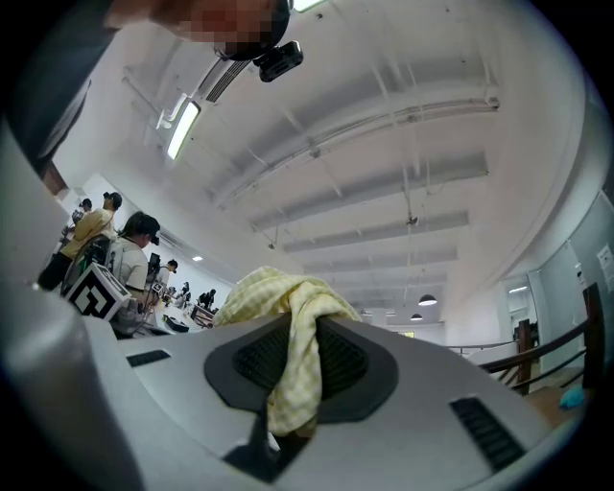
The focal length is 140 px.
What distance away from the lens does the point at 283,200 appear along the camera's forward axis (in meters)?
3.341

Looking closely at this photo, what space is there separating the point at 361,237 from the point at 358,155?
2.257m

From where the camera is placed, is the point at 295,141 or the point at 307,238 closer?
the point at 295,141

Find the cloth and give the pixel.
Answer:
(304,347)

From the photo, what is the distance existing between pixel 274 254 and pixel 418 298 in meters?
6.262

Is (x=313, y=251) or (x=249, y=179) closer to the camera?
(x=249, y=179)

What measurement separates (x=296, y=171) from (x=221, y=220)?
2635mm

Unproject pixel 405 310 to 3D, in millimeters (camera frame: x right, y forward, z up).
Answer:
(4479, 5553, -3092)

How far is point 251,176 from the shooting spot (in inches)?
103.50

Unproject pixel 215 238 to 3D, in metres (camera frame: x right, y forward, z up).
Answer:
(-2.582, 3.663, 0.128)

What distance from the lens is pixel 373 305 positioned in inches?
247.60

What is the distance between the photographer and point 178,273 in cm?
468.8

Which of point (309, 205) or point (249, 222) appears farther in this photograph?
point (249, 222)

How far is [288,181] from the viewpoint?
9.393ft

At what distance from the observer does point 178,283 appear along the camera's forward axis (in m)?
4.638

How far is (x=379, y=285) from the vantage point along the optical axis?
544.3 cm

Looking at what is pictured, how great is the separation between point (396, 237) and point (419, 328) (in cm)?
506.0

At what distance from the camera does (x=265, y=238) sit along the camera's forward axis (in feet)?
15.812
